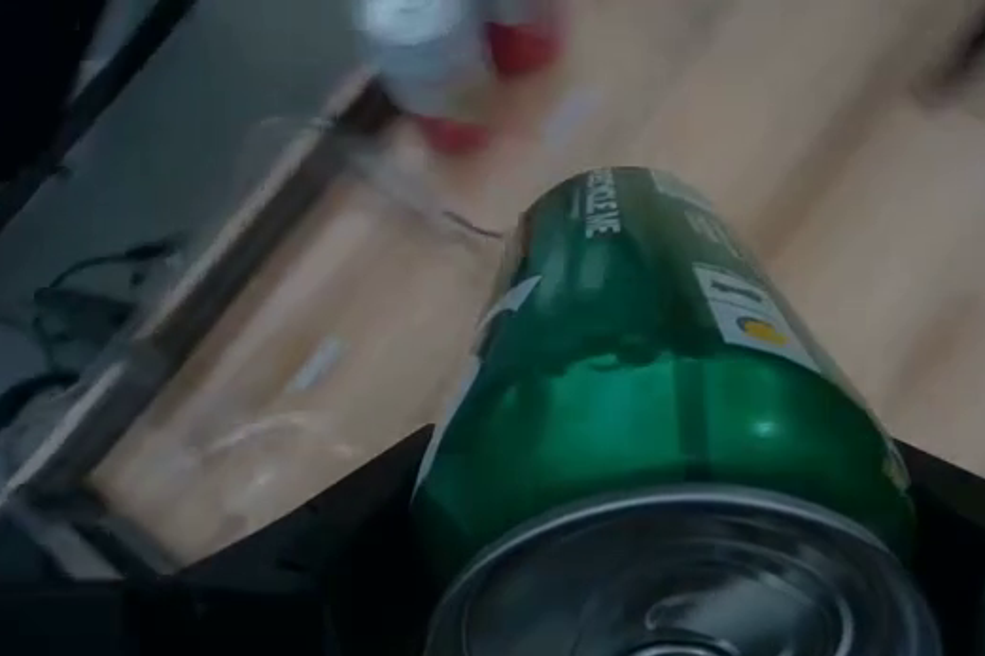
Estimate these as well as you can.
Suppose the red can at (x=515, y=34) and the green soda can at (x=662, y=503) traded spots. Would the red can at (x=515, y=34) then be nearer the camera than the green soda can at (x=662, y=503)?
A: no
B: yes
B
Would `dist(the green soda can at (x=662, y=503)) > dist(the red can at (x=515, y=34))` evaluate to true, with dist measured from the camera?
A: yes
B: no
B
